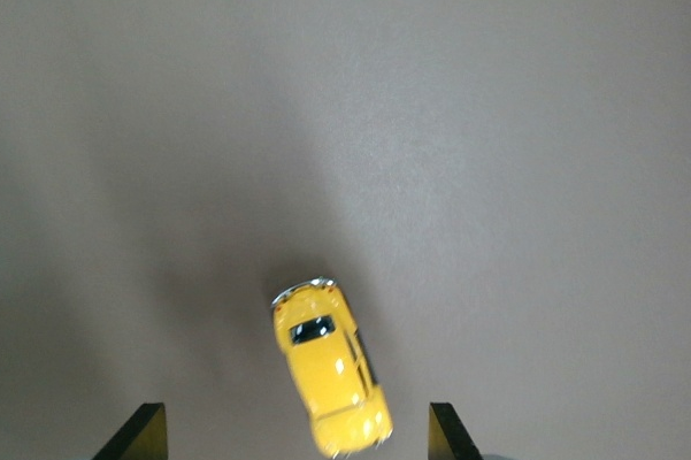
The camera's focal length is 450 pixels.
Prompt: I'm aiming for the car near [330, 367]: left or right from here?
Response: Right

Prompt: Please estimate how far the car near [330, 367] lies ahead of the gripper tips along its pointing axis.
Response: Roughly 82 millimeters

